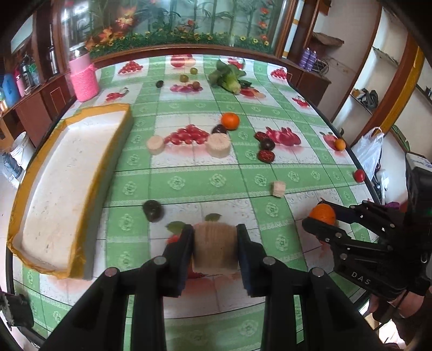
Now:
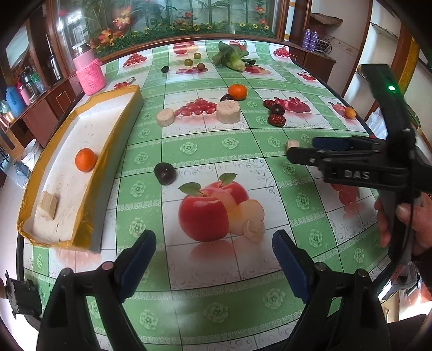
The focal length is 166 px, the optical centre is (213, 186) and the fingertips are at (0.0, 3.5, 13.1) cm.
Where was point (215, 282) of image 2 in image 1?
[197, 313]
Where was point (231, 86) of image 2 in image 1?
[224, 114]
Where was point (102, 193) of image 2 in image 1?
[92, 223]
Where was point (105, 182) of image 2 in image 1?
[96, 211]
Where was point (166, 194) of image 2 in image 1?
[153, 232]
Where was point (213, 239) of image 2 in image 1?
[195, 276]
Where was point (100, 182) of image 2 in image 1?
[91, 213]
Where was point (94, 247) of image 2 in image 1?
[86, 276]
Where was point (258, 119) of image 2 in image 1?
[248, 153]
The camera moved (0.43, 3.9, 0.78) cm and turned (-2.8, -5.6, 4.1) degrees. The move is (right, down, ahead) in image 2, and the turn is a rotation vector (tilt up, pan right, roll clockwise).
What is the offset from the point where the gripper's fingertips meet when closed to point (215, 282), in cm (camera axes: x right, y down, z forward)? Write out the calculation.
In image 1: (197, 313)
Lens distortion: too large to triangulate
Depth ≈ 13.8 cm
Right of the camera ≈ 0.2 cm
Down from the camera ≈ 9.1 cm
From the fingertips = (right, down, depth) − fingertips = (0.2, 9.1, 13.8) − (0.0, 3.5, 13.1) = (0.2, 5.6, 0.7) cm
Is that point where the fingertips would close? no
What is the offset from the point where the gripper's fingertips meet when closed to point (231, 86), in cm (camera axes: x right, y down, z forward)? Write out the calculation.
In image 1: (224, 114)
Lens distortion: too large to triangulate
Depth ≈ 26.6 cm
Right of the camera ≈ 3.3 cm
Down from the camera ≈ -18.3 cm
From the fingertips = (right, down, depth) − fingertips = (3.3, -18.3, 26.6) − (0.0, 3.5, 13.1) = (3.3, -21.8, 13.5) cm
Is that point where the fingertips would close? no
